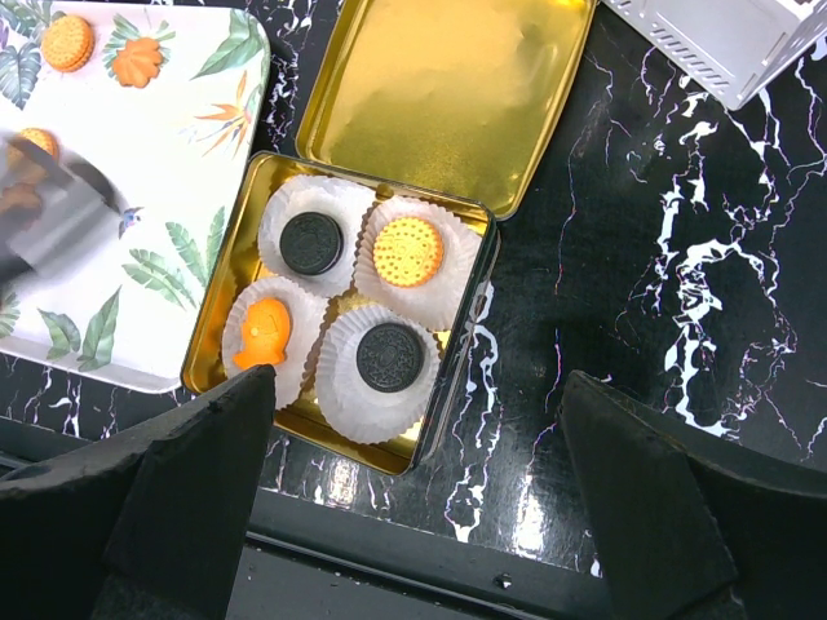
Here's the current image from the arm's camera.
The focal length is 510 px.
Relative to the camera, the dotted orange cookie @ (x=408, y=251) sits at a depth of 33.8 centimetres.
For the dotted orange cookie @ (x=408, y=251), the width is 4.7 centimetres.
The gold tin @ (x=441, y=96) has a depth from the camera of 35.8 centimetres.
